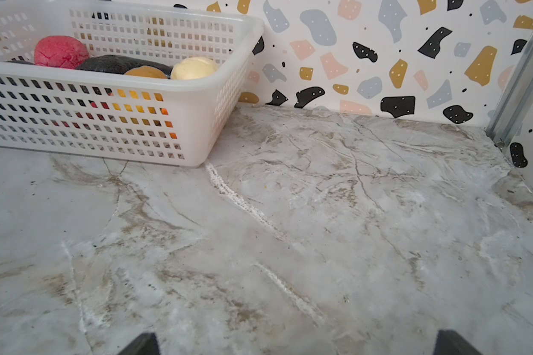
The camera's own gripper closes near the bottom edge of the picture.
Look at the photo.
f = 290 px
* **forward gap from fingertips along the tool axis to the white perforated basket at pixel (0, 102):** 21.8 centimeters
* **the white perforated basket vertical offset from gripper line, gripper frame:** up by 2.8 centimeters
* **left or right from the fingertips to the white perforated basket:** left
